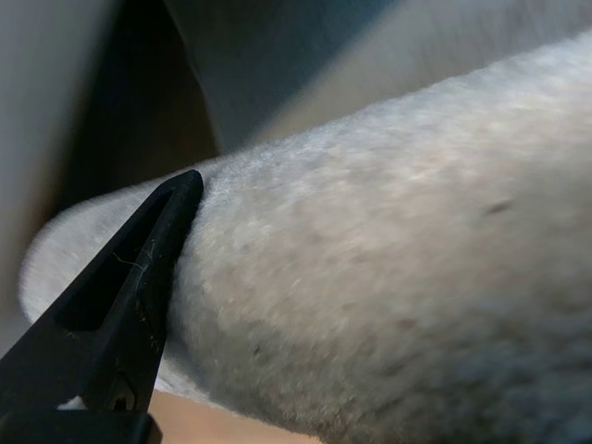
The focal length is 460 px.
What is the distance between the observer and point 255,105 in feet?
1.208

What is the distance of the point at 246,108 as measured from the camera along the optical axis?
378 millimetres

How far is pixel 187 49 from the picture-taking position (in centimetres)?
43.0

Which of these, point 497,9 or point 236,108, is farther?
point 236,108

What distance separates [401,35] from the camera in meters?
0.245

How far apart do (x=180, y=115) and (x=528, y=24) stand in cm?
34.2

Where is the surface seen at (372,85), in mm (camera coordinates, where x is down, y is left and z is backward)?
(-79, -45, -265)

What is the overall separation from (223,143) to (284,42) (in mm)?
115

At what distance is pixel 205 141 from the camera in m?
0.437

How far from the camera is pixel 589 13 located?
6.63 inches

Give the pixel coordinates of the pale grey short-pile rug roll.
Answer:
[491,274]

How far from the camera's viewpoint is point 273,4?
33.3 centimetres

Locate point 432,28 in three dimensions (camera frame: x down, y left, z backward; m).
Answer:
(-0.099, -0.070, -0.229)

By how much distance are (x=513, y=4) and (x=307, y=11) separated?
0.150m

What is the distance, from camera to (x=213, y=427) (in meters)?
0.514

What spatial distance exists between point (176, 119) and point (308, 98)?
0.194 meters

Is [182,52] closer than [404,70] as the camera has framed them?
No

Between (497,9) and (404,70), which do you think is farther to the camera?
(404,70)
